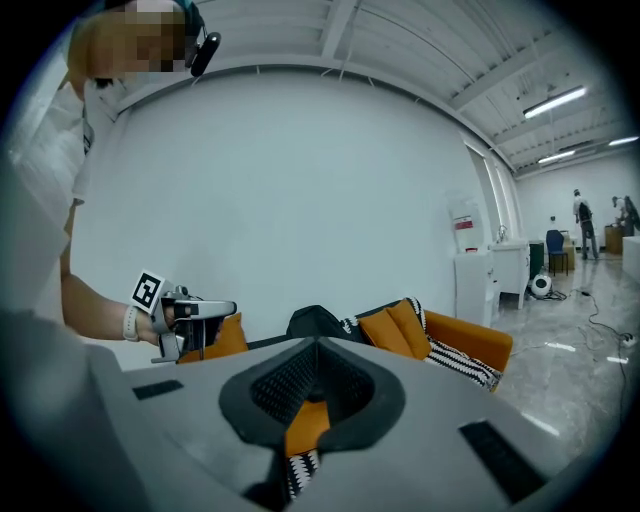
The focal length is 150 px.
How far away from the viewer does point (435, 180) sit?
108.2cm

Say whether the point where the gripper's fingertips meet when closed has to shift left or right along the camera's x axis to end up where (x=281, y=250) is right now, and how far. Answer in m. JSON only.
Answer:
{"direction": "left", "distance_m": 0.204}

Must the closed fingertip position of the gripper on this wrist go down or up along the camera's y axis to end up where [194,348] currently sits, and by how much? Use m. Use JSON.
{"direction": "down", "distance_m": 0.121}

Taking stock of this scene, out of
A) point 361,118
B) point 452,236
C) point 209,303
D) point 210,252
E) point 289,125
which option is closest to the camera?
point 209,303

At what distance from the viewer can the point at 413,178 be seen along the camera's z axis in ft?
3.34

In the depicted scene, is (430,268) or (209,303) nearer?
(209,303)

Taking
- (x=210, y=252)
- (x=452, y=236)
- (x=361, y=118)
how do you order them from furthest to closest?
(x=452, y=236) → (x=361, y=118) → (x=210, y=252)

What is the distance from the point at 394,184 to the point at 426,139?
0.85 meters

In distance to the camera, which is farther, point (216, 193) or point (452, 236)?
point (452, 236)

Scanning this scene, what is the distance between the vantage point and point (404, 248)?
967 millimetres

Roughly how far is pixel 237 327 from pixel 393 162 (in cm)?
148.3

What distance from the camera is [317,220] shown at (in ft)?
2.77

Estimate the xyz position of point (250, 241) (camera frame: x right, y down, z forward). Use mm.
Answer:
(-372, -85, 758)

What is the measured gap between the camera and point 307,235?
2.727ft

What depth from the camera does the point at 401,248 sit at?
3.152 ft

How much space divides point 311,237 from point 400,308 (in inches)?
25.91

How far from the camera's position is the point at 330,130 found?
87.9cm

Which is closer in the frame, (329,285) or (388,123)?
(329,285)

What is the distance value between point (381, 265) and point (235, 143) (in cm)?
120.0

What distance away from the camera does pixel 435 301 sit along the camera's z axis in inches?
40.52

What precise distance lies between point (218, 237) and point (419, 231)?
51.77 inches

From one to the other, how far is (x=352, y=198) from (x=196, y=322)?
935 millimetres

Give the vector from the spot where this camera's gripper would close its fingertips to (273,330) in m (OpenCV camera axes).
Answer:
(-0.251, 0.348, 0.657)

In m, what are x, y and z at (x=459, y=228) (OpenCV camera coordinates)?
(1.191, -0.249, 1.018)

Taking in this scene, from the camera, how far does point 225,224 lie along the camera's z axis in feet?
2.37

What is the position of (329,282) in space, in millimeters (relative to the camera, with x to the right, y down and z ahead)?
(50, 142, 848)

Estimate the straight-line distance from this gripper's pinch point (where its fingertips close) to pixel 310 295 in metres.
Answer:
0.73
